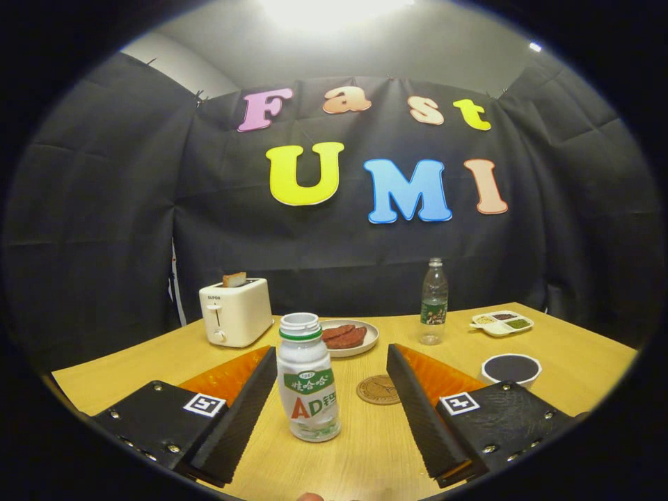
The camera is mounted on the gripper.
Does the small divided tray at 502,321 sit beyond the 70 cm mark from the camera? Write 1 for yes and 0 for no.
Answer: 0
distance from camera to the small white bottle at 307,379? (Unit: centimeters) Leave out the unit.
Answer: 15.4
Looking at this photo, what's the depth of the toaster at 235,312? (Unit: centimeters) Leave out the unit.
Answer: 43.4
What's the distance from my viewpoint to the round coaster at 379,390? (Unit: centimeters) Leave out the unit.
Answer: 26.0
How far from the camera would you say point 215,226 is? (Unit: centimeters) Leave out the unit.
Answer: 81.5
